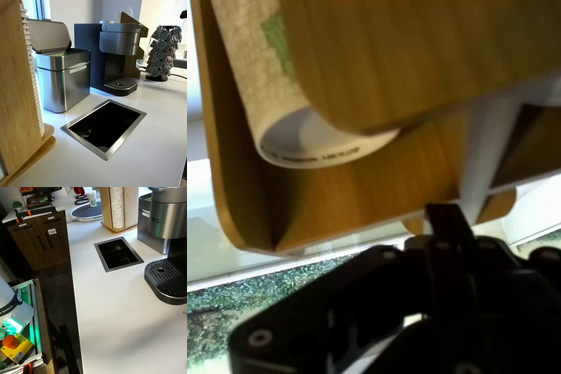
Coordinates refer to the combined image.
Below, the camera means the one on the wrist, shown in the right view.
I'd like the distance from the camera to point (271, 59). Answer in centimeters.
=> Looks like 13.0 centimeters.
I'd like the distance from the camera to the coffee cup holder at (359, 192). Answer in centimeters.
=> Looks like 19.8 centimeters.
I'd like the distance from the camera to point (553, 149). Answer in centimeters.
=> Looks like 18.3 centimeters.
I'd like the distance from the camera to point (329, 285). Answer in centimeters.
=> Looks like 10.3 centimeters.
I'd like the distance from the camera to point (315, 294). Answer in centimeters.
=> Looks like 10.0 centimeters.
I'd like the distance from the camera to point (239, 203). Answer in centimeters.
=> Looks like 16.7 centimeters.
